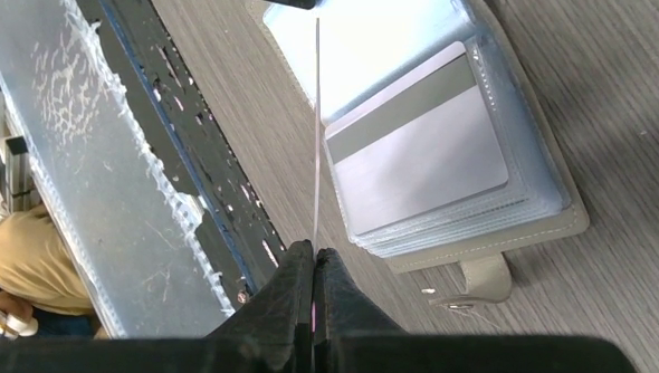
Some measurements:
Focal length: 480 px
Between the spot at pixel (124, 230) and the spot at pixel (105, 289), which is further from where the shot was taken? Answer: the spot at pixel (105, 289)
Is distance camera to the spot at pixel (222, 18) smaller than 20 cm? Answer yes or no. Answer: no
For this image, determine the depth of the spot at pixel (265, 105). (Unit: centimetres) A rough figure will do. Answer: 29 cm
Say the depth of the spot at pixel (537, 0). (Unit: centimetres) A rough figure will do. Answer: 17 cm
